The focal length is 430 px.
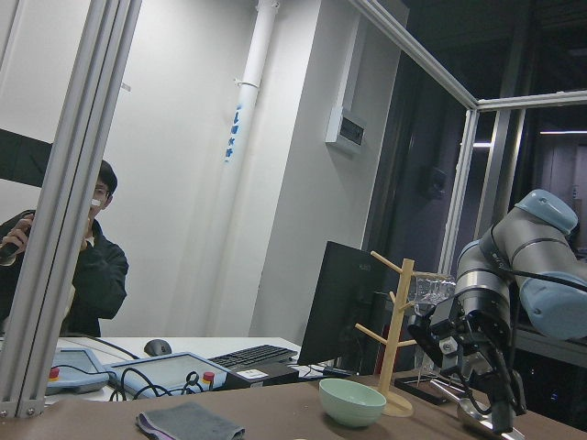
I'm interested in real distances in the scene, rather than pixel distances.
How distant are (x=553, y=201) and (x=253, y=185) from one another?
83.68 inches

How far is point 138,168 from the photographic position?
2486 millimetres

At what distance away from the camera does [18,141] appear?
1062 mm

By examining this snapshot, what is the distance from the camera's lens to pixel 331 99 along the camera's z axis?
277.6 centimetres

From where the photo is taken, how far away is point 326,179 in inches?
111.16

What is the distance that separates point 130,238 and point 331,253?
1773 millimetres

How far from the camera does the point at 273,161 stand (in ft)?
8.539

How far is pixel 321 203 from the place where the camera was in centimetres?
282.0

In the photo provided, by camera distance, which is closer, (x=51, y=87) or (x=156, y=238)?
(x=51, y=87)

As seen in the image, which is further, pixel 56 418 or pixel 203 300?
pixel 203 300

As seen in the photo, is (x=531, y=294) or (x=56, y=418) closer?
(x=531, y=294)

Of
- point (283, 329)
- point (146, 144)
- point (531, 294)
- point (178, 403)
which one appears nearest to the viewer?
point (531, 294)

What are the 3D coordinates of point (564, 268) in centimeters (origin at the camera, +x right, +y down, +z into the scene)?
(35.0, 5.9, 55.1)

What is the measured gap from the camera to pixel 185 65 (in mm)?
2617

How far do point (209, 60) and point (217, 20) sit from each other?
0.858 ft

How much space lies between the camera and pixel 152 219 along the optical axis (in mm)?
2578

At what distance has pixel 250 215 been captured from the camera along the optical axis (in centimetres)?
263.1

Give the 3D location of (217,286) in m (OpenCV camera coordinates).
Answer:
(-0.479, 0.403, 2.688)

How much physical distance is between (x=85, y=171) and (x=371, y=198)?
276.3cm

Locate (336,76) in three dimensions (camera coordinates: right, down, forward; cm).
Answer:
(27.6, -95.5, 279.0)

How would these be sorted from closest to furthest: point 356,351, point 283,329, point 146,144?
point 356,351
point 146,144
point 283,329

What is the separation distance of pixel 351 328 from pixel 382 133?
2.270 metres

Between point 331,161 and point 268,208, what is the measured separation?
0.588 meters
